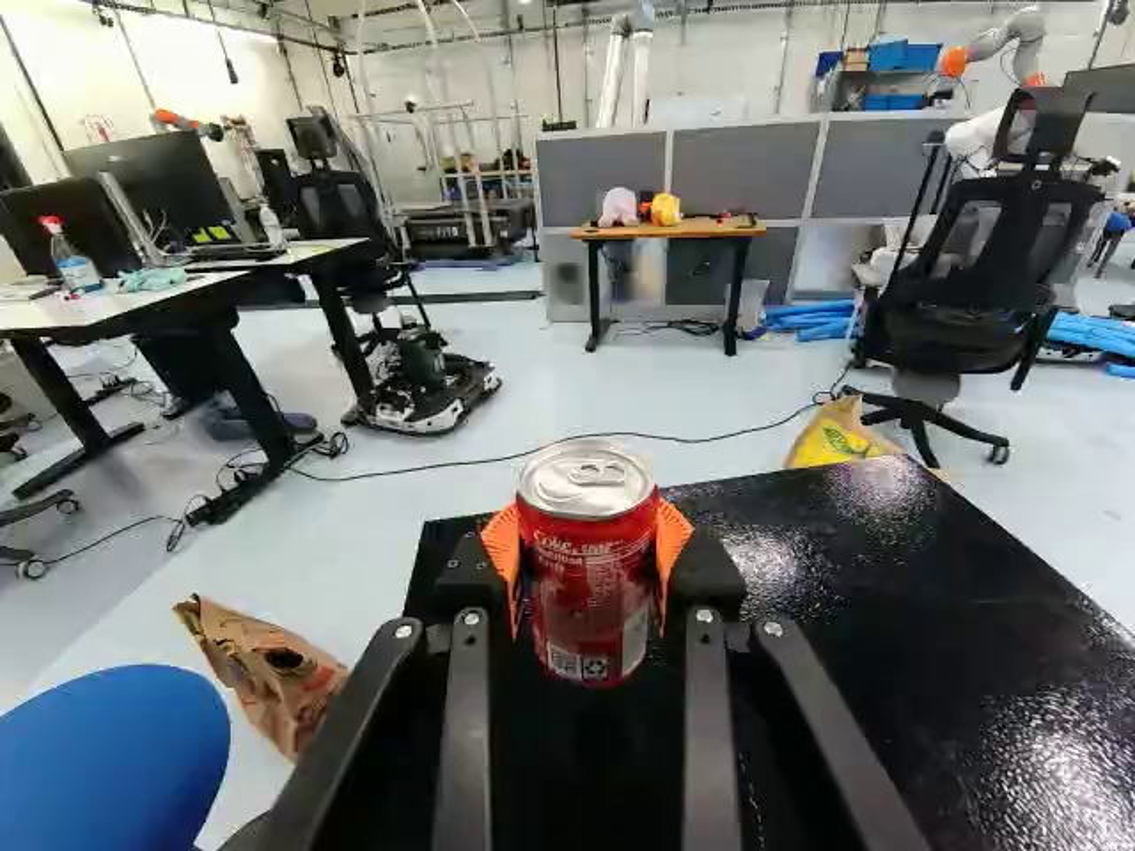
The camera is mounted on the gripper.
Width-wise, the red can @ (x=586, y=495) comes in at 45mm.
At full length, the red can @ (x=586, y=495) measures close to 114mm.
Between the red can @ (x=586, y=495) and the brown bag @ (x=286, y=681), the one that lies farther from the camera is the brown bag.
